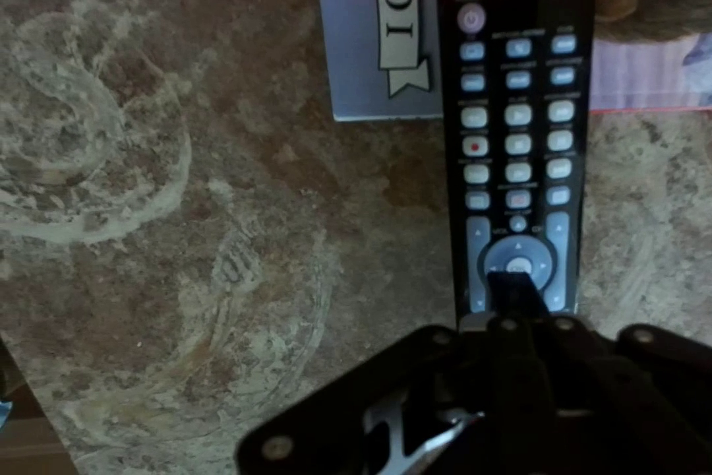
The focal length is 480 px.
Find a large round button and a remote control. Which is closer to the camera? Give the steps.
Large round button: pixel (519, 248), depth: about 16.7 cm
Remote control: pixel (514, 43), depth: about 14.3 cm
Comparison: 14.3 < 16.7
Closer to the camera: remote control
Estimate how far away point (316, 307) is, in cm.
21.8
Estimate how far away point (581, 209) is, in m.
0.163
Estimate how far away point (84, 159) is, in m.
0.195
